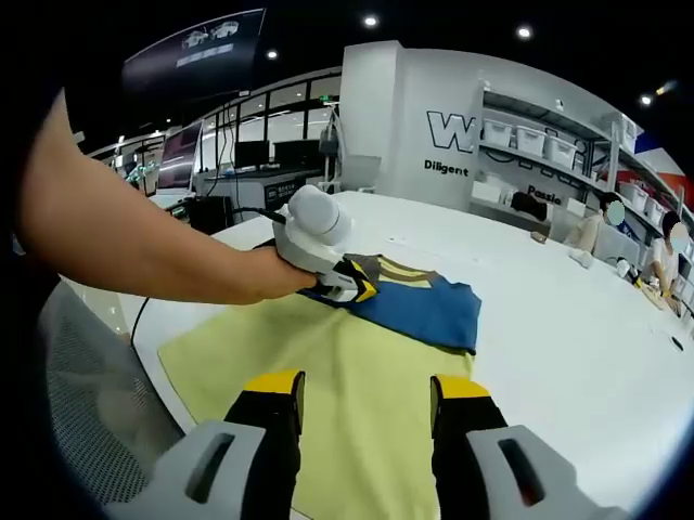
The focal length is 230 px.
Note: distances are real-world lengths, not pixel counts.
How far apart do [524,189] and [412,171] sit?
53.39 inches

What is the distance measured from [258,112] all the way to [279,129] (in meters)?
0.78

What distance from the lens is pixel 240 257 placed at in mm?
184

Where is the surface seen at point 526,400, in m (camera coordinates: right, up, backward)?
(0.198, -0.154, -0.188)

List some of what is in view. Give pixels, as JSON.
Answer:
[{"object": "grey mesh chair", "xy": [76, 412]}, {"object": "blue chest band", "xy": [428, 310]}, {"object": "white table", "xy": [563, 358]}]

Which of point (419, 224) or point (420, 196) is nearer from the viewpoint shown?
point (419, 224)

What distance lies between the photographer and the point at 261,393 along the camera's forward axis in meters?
0.08

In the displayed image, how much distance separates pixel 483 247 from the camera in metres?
0.61

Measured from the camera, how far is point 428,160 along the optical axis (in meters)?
2.37

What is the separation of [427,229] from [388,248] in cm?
23.3

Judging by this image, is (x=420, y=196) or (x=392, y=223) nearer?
(x=392, y=223)

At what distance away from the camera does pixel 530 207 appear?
1.59 metres

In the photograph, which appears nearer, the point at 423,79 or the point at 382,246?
the point at 382,246

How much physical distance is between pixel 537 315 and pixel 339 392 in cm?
37.5

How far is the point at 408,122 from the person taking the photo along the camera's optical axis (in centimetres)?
225.1

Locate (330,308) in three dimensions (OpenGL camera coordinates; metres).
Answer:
(-0.045, -0.054, -0.335)

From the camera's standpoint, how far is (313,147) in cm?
291.1

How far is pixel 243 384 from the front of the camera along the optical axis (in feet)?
0.67
